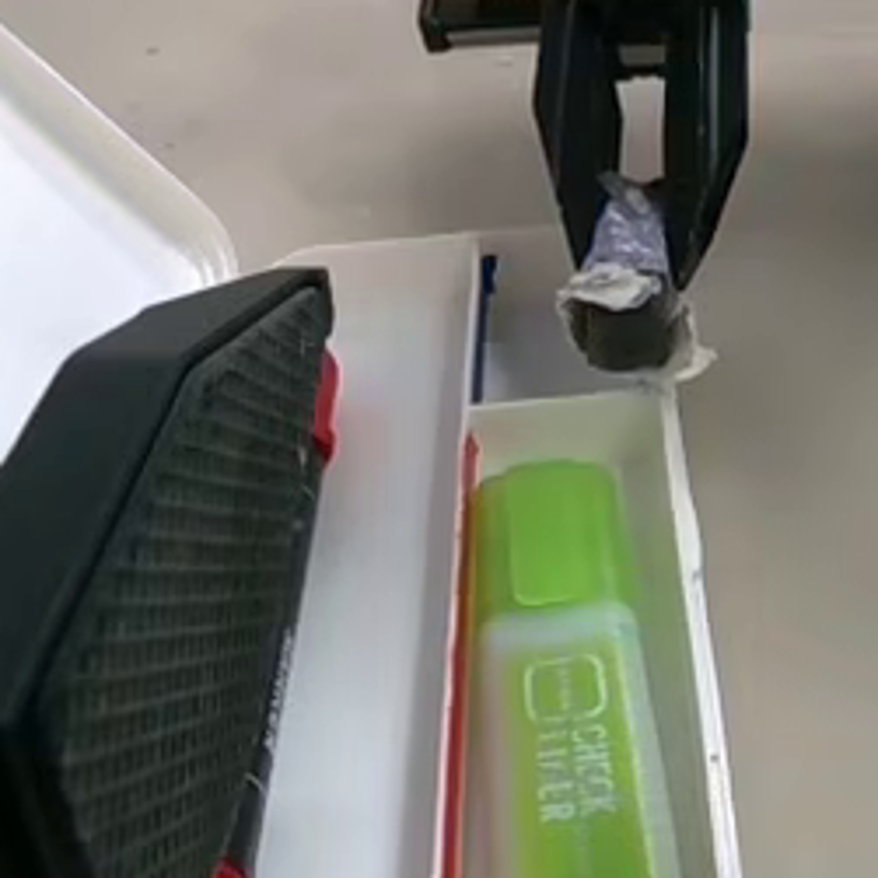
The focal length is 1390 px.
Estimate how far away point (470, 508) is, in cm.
24.2
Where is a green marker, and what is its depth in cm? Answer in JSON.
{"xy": [585, 876], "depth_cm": 18.0}
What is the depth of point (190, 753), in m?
0.073
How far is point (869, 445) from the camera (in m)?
0.266
